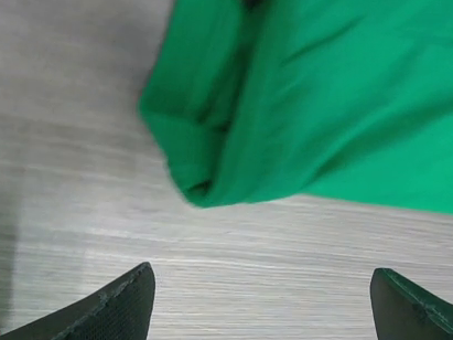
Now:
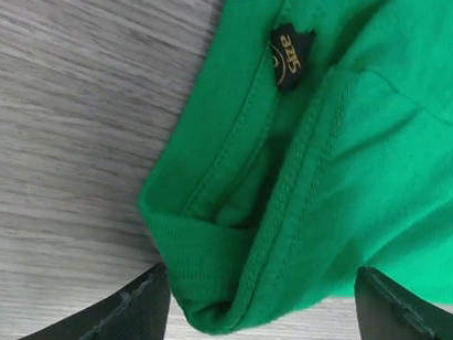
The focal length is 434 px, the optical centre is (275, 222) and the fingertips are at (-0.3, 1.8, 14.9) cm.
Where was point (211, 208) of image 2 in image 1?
[196, 114]
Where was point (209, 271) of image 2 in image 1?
[196, 158]
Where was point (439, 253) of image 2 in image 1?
[403, 155]
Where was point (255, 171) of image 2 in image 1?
[229, 81]
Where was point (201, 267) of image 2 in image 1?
[190, 156]
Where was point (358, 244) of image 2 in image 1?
[321, 141]
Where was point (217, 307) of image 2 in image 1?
[203, 186]
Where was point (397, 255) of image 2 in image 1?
[362, 153]
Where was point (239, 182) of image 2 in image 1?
[217, 93]
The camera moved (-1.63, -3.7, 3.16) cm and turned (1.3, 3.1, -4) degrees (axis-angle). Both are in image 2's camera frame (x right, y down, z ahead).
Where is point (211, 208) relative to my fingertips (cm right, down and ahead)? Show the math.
Match in image 1: (196, 114)
Lens distortion: small
Corrected for the turn = (196, 114) rotated by (-1.3, -3.1, 4) degrees = (179, 117)
Disparity in y = 117 - 208 = -91 px
Pixels from centre = 117 - 222 = -105 px
Depth = (focal length * move down - pixels from centre * move ahead) / disparity = (434 * (-3.7) - (-105) * 3.16) / (-91) = (-1605.8 - (-331.8)) / (-91) = -1274 / (-91) = 14.0 cm
Right of the camera = (x - centre x) * depth / focal length = (211 - 275) * 14.0 / 434 = -2.1 cm
Down from the camera = (y - centre y) * depth / focal length = (208 - 222) * 14.0 / 434 = -0.5 cm
Offset = (right, down, depth) - fingertips = (-2.1, -0.5, 14.0) - (-0.3, 1.8, 14.9) = (-1.8, -2.3, -0.9) cm
If I closed now, would that point be between the fingertips? no
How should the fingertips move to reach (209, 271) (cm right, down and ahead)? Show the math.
Match in image 1: (196, 158)
Lens distortion: small
Corrected for the turn = (196, 158) rotated by (-1.3, -3.1, 4) degrees = (176, 161)
Disparity in y = 161 - 271 = -110 px
Pixels from centre = 161 - 222 = -61 px
Depth = (focal length * move down - pixels from centre * move ahead) / disparity = (434 * (-3.7) - (-61) * 3.16) / (-110) = (-1605.8 - (-192.76)) / (-110) = -1413.04 / (-110) = 12.8 cm
Right of the camera = (x - centre x) * depth / focal length = (209 - 275) * 12.8 / 434 = -1.9 cm
Down from the camera = (y - centre y) * depth / focal length = (271 - 222) * 12.8 / 434 = 1.4 cm
Offset = (right, down, depth) - fingertips = (-1.9, 1.4, 12.8) - (-0.3, 1.8, 14.9) = (-1.6, -0.4, -2.1) cm
If I closed now, would that point be between the fingertips? maybe
